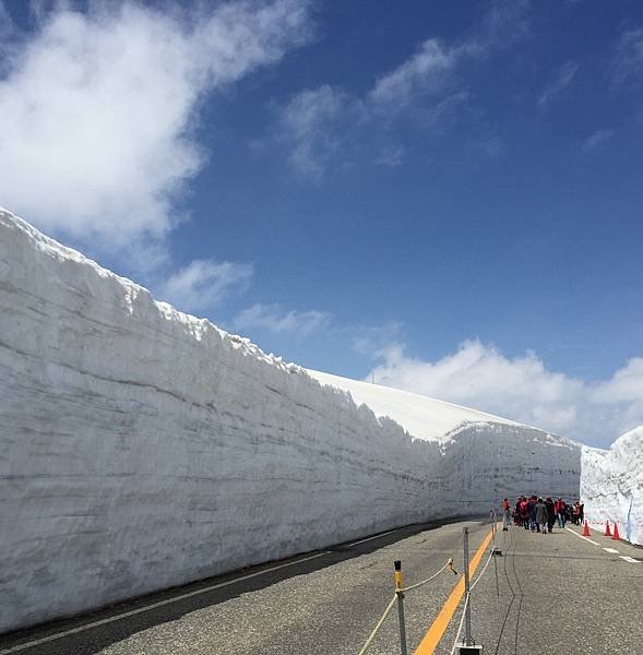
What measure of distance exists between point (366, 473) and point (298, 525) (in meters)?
7.77

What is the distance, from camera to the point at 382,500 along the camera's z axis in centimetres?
2489

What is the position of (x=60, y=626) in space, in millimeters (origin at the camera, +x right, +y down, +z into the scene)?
(-2709, 3100, 6965)

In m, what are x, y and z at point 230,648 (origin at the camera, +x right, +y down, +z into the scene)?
(-0.83, 2.93, 6.11)

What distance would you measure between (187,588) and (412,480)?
22136mm

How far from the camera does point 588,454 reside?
130 feet

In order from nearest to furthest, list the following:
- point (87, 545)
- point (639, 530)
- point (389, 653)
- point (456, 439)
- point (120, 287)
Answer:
point (389, 653) → point (87, 545) → point (120, 287) → point (639, 530) → point (456, 439)

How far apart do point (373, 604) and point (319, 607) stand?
728 mm

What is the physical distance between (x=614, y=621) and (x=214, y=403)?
7.11 meters

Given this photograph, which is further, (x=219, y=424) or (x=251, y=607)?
(x=219, y=424)

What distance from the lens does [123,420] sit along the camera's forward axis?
29.1ft

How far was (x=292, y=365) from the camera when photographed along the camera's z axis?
1677 centimetres

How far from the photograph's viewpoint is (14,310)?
707 cm

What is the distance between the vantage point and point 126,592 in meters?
8.53

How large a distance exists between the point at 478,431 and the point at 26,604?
43454 millimetres

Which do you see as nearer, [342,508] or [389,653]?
[389,653]

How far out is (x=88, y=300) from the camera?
27.6ft

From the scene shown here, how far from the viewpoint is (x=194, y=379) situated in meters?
11.2

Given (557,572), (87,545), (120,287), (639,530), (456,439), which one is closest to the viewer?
(87,545)

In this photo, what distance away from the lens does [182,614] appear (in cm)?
763

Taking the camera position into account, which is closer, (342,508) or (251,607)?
(251,607)

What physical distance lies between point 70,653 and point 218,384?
6.60 m

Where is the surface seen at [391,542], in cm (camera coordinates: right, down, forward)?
(195, 599, 1873)
